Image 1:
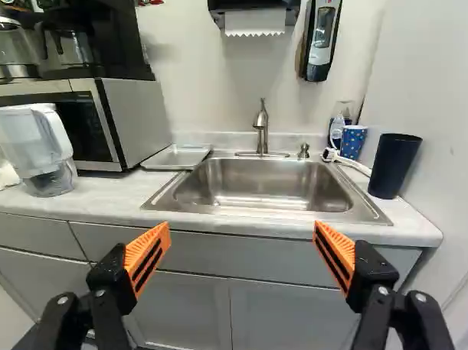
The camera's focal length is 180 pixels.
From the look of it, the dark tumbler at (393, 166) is 45.2 cm from the camera.
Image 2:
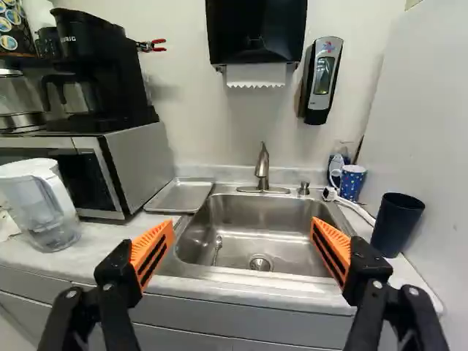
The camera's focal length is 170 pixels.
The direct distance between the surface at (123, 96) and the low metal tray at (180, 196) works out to 43.6 cm.
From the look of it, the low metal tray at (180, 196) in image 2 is 79.9 cm from the camera.
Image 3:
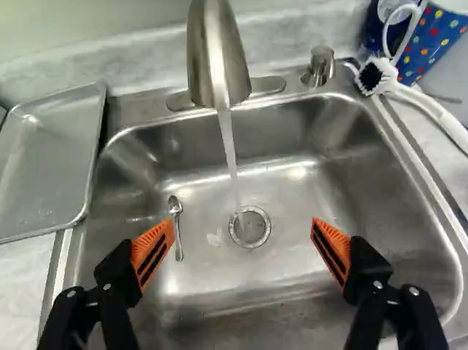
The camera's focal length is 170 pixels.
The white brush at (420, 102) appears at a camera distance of 31.6 cm.
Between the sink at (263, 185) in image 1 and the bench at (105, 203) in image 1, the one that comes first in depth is the bench.
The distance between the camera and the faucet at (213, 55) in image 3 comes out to 12.4 cm.
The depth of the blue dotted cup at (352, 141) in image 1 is 71.9 cm.
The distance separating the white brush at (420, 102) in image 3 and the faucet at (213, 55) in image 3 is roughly 40.8 cm.
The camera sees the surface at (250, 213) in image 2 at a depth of 84.6 cm.
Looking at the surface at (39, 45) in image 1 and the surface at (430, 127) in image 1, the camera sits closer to the surface at (430, 127) in image 1.
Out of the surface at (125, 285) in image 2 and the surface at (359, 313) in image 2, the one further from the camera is the surface at (125, 285) in image 2.
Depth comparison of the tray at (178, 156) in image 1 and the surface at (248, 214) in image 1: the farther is the tray at (178, 156) in image 1.
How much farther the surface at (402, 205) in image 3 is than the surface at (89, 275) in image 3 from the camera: 4.0 cm.
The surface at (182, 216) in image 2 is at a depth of 67.6 cm.
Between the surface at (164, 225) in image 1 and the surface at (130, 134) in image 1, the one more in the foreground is the surface at (164, 225) in image 1.
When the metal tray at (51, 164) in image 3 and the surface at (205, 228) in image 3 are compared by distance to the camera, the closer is the metal tray at (51, 164) in image 3.
